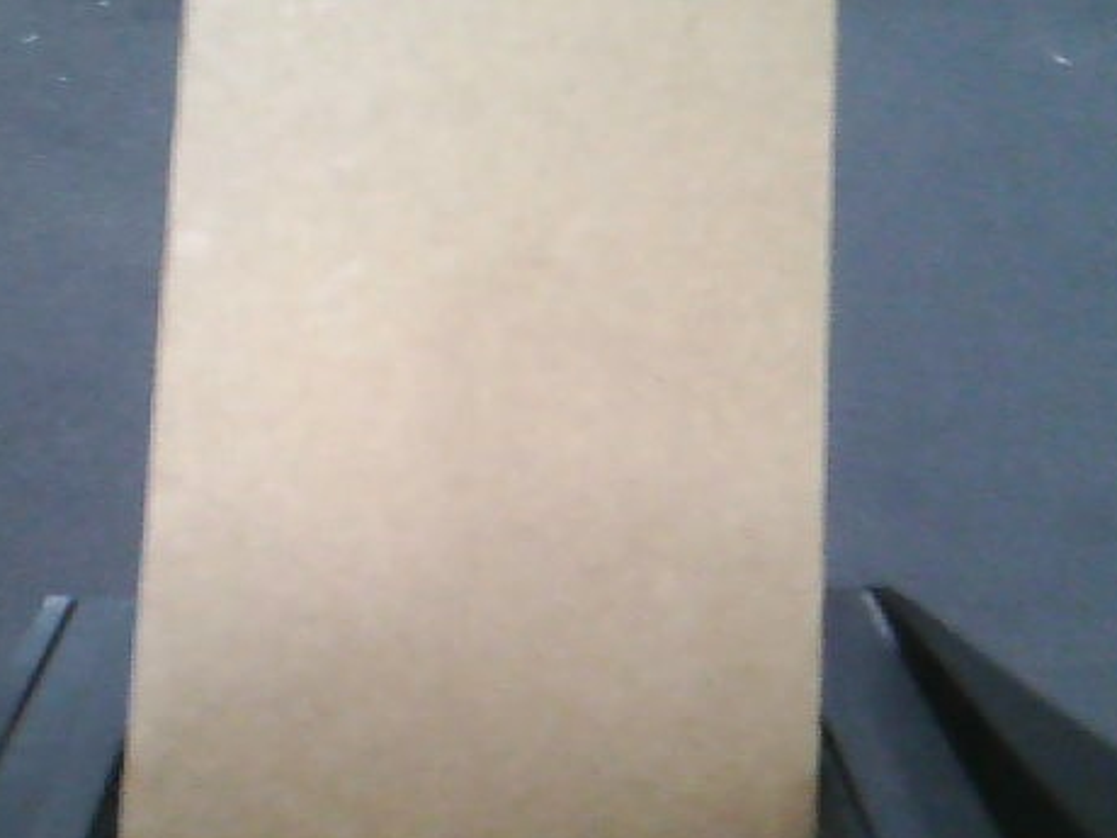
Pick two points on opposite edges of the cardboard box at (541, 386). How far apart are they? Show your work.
Real span ≈ 4.8 cm
Endpoints: (155, 377), (825, 394)
Apparent span = sqrt((825 - 155)^2 + (394 - 377)^2) = 670 px
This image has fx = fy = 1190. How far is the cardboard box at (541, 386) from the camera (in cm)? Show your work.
Depth = focal length * real span / apparent span = 1190 * 4.8 / 670 = 8.5 cm
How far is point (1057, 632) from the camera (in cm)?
49.2
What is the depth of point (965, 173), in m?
0.730
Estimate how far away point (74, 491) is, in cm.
57.2
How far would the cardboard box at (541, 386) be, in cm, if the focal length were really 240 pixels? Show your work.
Depth = focal length * real span / apparent span = 240 * 4.8 / 670 = 1.7 cm
